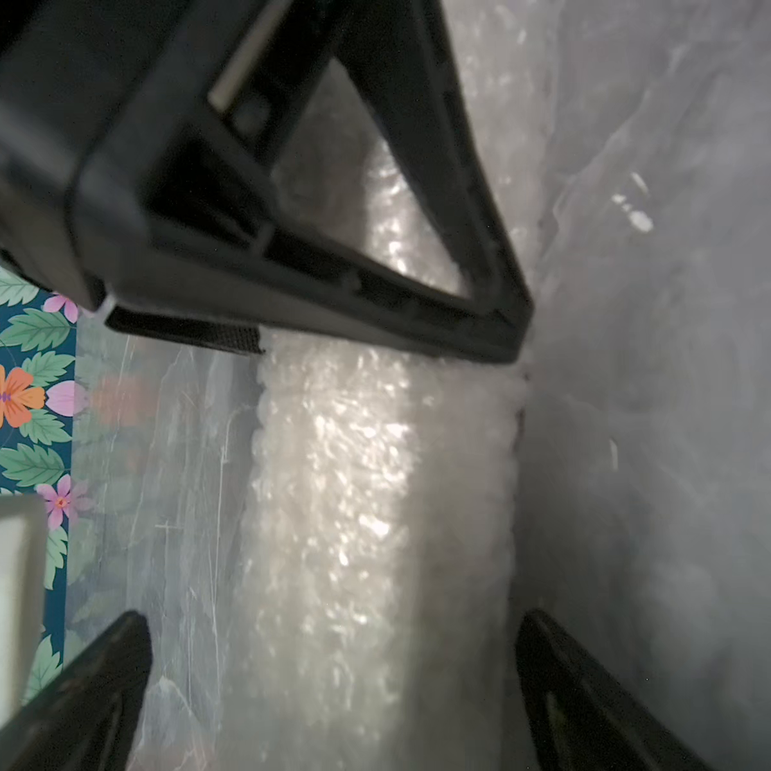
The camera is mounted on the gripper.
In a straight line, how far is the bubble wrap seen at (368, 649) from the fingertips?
8 millimeters
